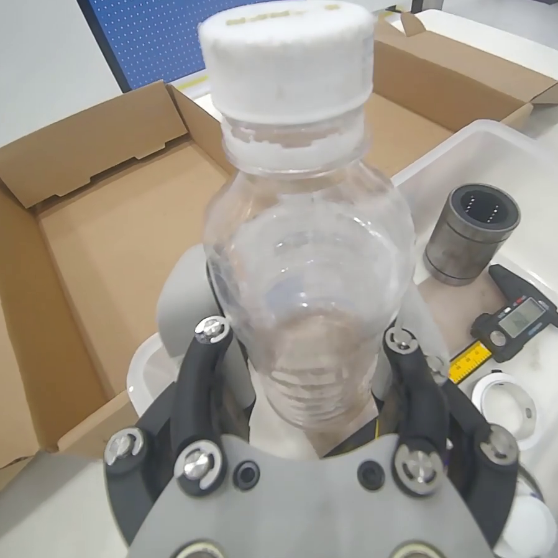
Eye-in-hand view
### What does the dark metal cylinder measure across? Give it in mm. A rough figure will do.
Around 49 mm across.

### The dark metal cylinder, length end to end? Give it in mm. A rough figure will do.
85 mm end to end.

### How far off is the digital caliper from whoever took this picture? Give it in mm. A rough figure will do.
Roughly 217 mm from the viewpoint.

